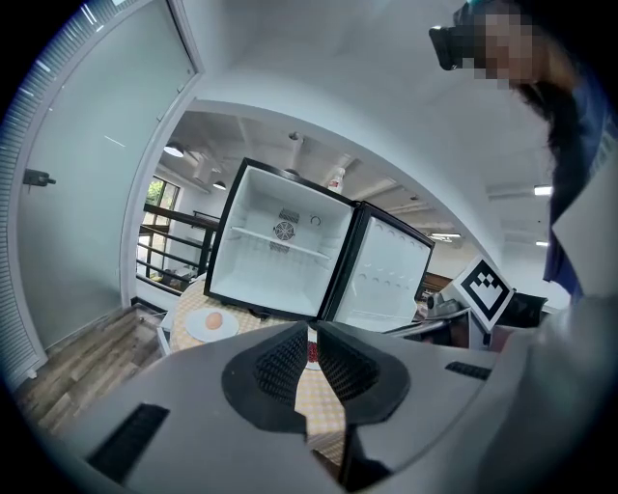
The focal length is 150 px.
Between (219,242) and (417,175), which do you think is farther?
(417,175)

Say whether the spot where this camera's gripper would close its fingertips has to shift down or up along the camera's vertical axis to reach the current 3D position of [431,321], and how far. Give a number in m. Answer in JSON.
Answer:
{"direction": "down", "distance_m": 0.029}

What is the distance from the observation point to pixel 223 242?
41.3 centimetres

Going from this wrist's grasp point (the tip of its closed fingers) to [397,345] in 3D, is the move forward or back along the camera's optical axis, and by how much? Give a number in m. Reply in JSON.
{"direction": "back", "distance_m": 0.048}

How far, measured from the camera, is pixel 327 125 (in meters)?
1.184

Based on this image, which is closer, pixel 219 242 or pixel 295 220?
pixel 219 242

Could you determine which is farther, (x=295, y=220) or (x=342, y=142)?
(x=342, y=142)

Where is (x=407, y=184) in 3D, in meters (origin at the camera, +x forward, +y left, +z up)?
(1.568, -1.235, 0.815)

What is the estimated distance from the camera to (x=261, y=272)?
0.651 m

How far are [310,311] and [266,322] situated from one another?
0.544 ft

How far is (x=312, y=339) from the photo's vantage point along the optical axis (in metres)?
0.436

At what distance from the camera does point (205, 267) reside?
1.178 m

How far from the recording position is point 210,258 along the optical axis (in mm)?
405

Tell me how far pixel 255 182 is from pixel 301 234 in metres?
0.304

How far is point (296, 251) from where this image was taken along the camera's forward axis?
0.684 meters

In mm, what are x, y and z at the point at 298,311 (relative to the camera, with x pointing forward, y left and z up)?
(501, 43, -226)

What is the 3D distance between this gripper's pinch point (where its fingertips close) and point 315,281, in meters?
0.498

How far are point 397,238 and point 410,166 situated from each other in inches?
62.28

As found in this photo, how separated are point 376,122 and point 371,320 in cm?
198.8

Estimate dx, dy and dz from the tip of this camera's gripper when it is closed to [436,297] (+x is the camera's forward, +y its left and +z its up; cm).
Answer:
(4.2, -15.9, -1.2)

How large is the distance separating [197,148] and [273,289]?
4914mm

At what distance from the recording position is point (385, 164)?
1.389 m

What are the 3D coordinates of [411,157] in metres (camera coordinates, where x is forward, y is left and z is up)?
(1.410, -1.242, 1.122)

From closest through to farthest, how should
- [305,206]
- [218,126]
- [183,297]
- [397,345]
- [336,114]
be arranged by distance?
1. [397,345]
2. [183,297]
3. [305,206]
4. [336,114]
5. [218,126]

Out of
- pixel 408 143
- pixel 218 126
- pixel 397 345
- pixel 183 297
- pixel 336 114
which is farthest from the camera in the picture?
pixel 218 126

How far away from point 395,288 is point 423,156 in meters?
2.033

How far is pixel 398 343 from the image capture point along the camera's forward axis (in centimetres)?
6.4
